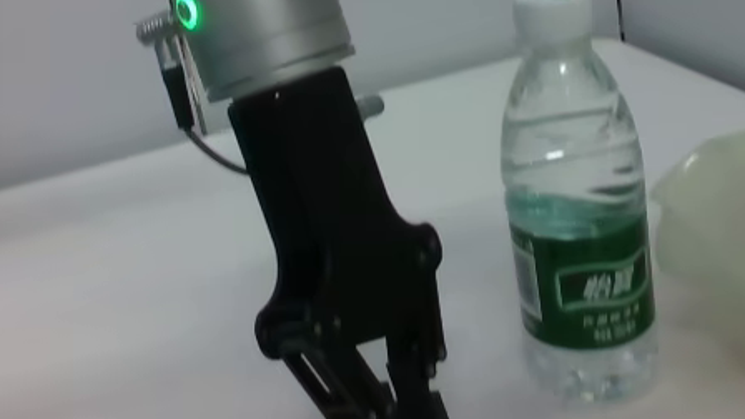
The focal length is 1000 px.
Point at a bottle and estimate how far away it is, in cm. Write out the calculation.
Pixel: (571, 160)
Edges: (505, 201), (644, 184)
Size in pixels = √((644 − 505)² + (201 − 184)²) = 140 px
Actual size ≈ 5.8 cm
Distance = focal length × actual size / size in pixels = 1000 × 5.8 / 140 = 41.4 cm
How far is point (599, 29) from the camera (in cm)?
96.3
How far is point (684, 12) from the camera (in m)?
0.860
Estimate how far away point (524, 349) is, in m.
0.490
